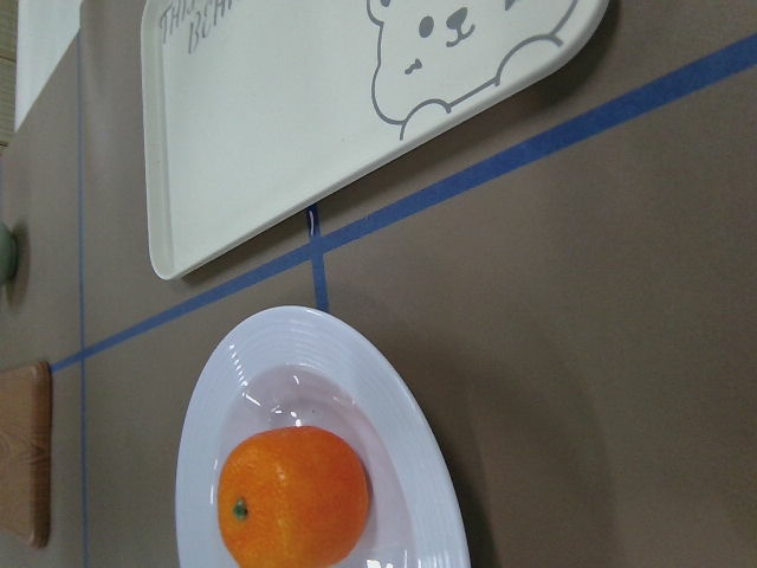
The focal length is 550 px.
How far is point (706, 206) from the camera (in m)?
0.18
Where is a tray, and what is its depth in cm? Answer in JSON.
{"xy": [277, 101], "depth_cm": 34.9}
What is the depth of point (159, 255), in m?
0.44
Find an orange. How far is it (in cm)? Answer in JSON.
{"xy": [292, 484], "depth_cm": 23.4}
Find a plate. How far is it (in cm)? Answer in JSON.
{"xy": [292, 366], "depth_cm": 27.8}
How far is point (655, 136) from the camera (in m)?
0.19
